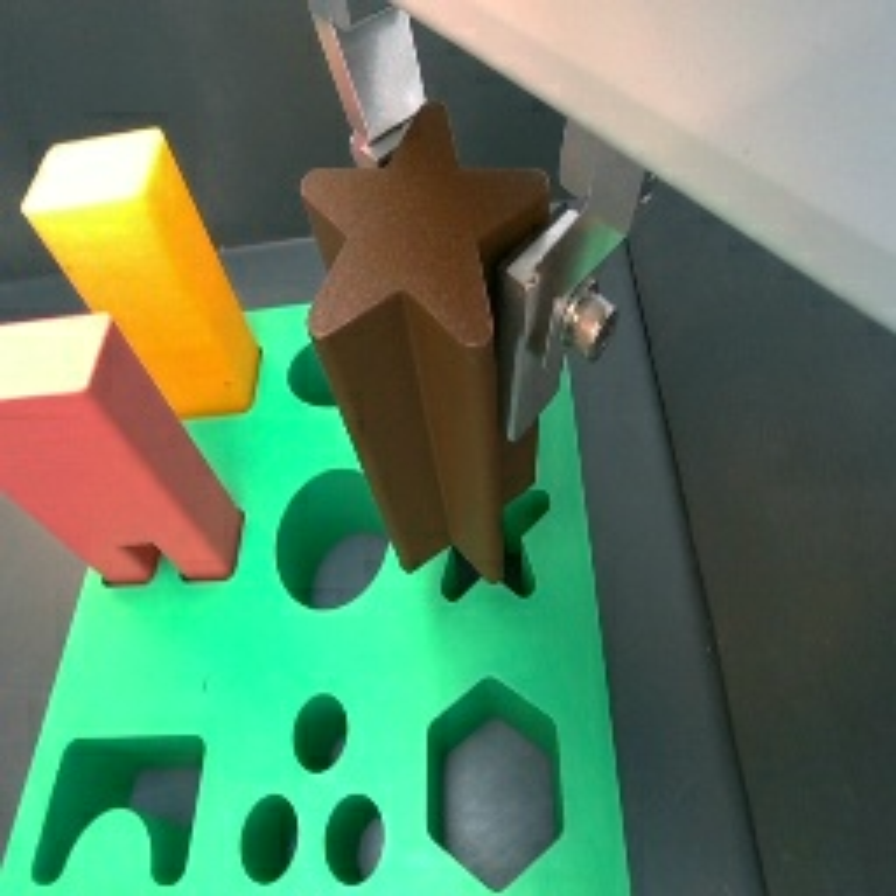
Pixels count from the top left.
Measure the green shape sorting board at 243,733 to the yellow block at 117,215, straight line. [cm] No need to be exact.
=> 16 cm
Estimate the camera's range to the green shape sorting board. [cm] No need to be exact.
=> 21 cm
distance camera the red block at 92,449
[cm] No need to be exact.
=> 18 cm
